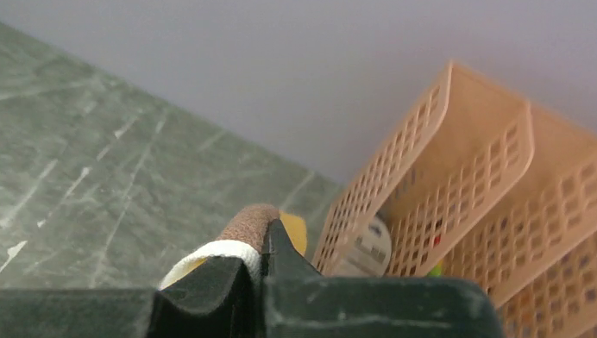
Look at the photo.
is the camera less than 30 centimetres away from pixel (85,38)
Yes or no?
no
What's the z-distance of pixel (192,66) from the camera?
~51.6 centimetres
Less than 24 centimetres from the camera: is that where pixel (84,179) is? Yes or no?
no
